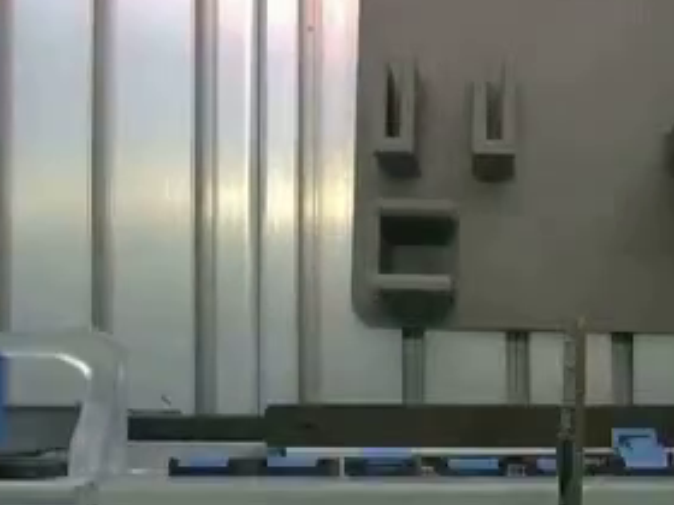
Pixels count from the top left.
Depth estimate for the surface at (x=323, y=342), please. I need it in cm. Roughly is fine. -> 37
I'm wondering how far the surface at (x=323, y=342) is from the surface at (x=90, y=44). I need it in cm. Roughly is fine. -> 15
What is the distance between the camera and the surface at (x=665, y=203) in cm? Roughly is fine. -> 35
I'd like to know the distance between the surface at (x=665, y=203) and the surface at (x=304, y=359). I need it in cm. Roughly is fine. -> 15
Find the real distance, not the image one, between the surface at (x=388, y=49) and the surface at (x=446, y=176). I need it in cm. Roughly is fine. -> 5
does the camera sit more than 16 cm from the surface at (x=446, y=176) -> yes
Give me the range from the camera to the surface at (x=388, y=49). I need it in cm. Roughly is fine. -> 37
